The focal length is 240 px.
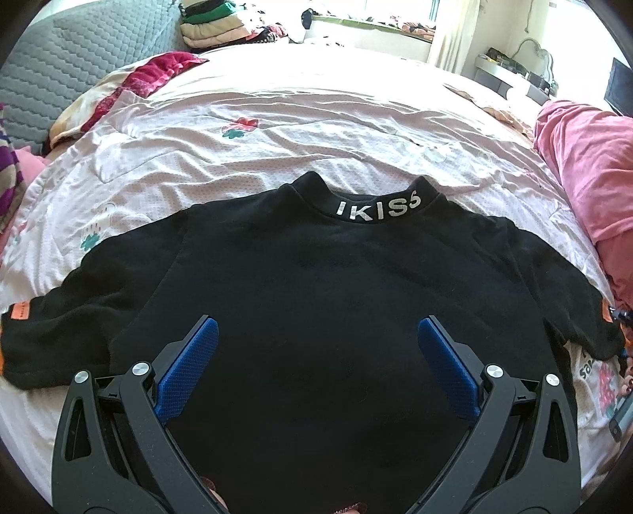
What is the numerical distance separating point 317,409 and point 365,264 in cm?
12.3

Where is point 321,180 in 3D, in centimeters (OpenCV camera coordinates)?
(0.5, -7.4, 24.3)

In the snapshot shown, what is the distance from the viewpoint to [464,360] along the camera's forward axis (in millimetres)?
73

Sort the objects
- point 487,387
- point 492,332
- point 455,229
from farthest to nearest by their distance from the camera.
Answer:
point 455,229
point 492,332
point 487,387

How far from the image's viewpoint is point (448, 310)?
0.179 meters

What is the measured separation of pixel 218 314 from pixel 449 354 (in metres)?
0.147

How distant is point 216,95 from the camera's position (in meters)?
0.406

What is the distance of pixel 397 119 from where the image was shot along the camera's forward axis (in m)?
0.393

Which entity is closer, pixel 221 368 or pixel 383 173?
pixel 221 368

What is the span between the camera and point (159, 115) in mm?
379

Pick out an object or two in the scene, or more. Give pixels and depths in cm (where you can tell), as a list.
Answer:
- black sweater (340, 300): 18.2 cm
- collar (376, 208): 23.8 cm
- red-patterned quilt (150, 75): 50.9 cm
- bed (276, 131): 33.8 cm
- grey padded headboard (79, 47)

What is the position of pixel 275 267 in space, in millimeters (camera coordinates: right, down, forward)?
(-33, 12, 195)

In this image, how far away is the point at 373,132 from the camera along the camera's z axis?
0.358 metres

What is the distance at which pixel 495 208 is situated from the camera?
0.888ft

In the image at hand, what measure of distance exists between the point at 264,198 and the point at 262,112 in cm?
24.7

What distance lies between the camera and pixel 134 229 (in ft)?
0.648

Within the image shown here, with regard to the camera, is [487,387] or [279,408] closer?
[487,387]

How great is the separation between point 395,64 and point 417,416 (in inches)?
50.60
